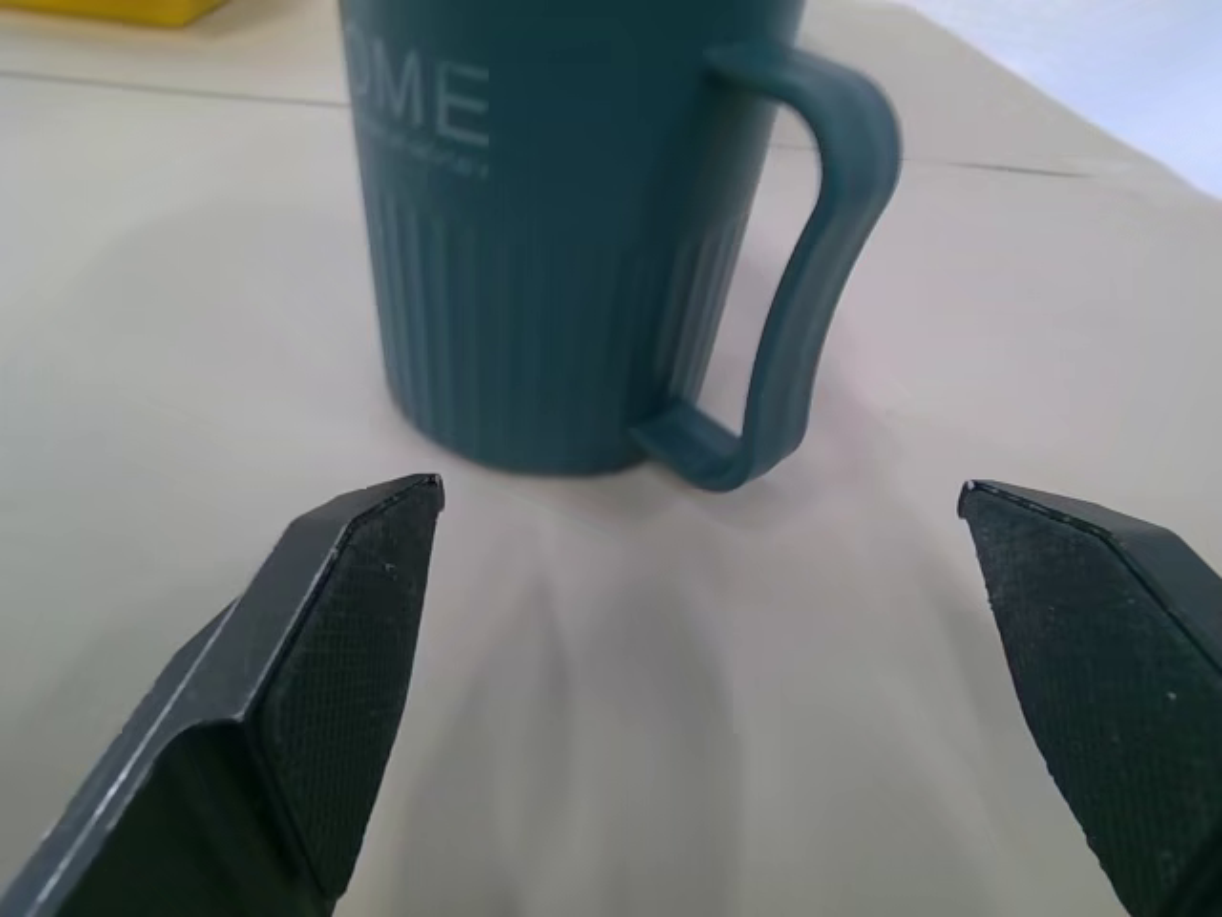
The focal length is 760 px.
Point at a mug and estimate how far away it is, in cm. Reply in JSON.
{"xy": [617, 190], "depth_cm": 12.1}
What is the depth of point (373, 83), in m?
0.119
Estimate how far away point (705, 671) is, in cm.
13.3
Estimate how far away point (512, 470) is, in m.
0.165
